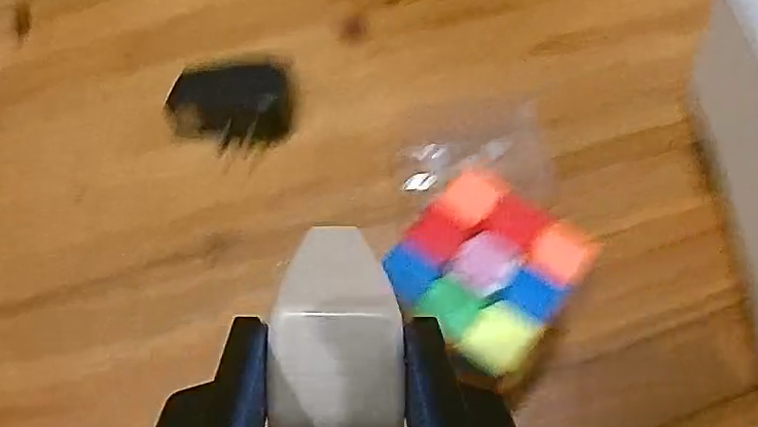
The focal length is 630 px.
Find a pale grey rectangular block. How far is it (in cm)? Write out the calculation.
Pixel: (331, 363)
Edges: (267, 348), (403, 348)
Size in pixels = 403 - 267 = 136 px
True size ≈ 2.7 cm
Depth = focal length * true size / size in pixels = 630 * 2.7 / 136 = 12.5 cm
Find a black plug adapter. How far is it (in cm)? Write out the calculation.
Pixel: (233, 101)
Edges: (226, 62), (233, 142)
Size in pixels = sqrt((233 - 226)^2 + (142 - 62)^2) = 80 px
True size ≈ 4.0 cm
Depth = focal length * true size / size in pixels = 630 * 4.0 / 80 = 31.5 cm
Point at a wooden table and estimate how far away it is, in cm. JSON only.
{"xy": [125, 209], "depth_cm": 29.8}
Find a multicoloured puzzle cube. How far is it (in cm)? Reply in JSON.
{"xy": [485, 271], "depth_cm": 19.8}
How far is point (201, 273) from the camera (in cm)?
27.4
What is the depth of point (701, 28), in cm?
31.8
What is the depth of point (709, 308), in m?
0.231
